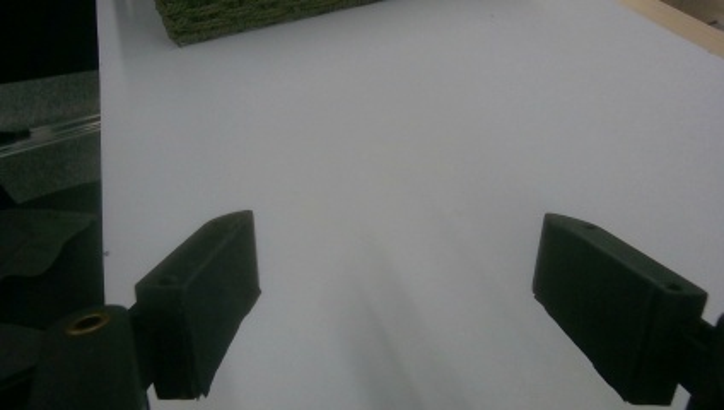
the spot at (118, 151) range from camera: 10.0 inches.
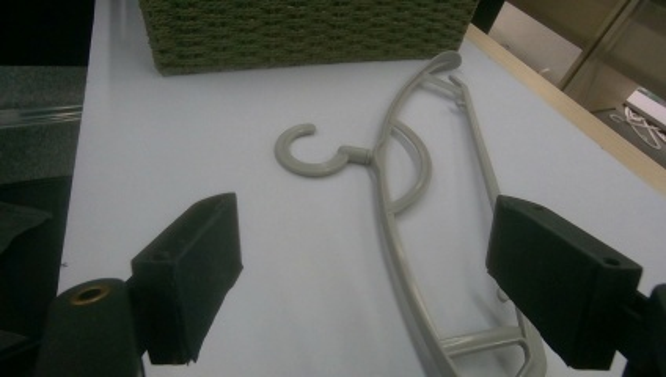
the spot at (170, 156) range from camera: 10.8 inches.
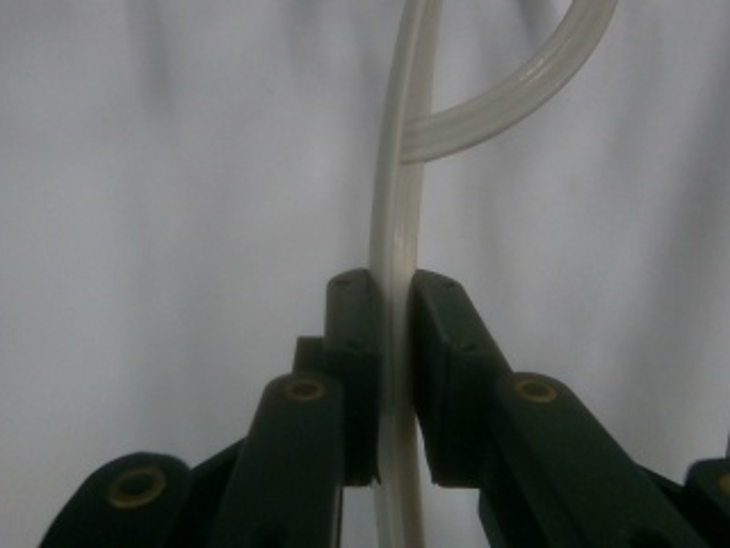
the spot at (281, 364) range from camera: 5.7 inches.
